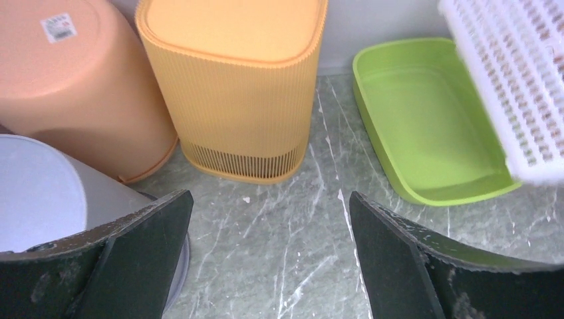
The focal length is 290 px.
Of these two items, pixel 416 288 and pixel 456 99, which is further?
pixel 456 99

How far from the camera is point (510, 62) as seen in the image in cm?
32.5

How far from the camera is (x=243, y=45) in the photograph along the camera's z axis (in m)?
0.297

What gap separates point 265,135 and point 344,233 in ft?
0.810

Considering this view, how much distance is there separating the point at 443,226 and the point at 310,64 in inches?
16.69

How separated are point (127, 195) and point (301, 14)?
0.300m

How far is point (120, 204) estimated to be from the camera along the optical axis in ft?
1.038

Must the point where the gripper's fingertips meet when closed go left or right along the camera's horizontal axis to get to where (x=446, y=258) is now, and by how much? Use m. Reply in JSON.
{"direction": "right", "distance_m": 0.044}

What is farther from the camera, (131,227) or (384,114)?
(384,114)

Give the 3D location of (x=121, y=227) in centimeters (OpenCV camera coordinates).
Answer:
(-5.1, 2.1, 9.1)

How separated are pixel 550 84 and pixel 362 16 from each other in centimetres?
35.3

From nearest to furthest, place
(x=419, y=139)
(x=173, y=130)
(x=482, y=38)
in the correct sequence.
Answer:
(x=482, y=38), (x=173, y=130), (x=419, y=139)

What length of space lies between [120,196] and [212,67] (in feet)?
0.590

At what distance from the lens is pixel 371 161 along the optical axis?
58.4 cm

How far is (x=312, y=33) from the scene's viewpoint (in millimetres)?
308

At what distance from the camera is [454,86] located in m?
0.646

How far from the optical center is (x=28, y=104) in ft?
1.042

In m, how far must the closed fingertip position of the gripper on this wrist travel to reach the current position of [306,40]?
0.215

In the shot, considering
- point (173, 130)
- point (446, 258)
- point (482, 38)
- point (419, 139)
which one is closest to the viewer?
point (446, 258)

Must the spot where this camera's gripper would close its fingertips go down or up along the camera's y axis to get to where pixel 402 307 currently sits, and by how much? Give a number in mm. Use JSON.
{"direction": "down", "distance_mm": 25}

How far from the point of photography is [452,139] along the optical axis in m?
0.607

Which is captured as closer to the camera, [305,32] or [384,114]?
[305,32]

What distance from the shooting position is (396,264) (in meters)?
0.088

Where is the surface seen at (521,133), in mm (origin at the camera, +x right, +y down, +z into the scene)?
(267, -30, 315)

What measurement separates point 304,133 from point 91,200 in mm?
309

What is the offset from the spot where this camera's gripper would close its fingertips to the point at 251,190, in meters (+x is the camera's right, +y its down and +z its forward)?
(-0.051, 0.037, 0.394)

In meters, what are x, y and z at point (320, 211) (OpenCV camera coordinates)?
(0.073, 0.094, 0.537)
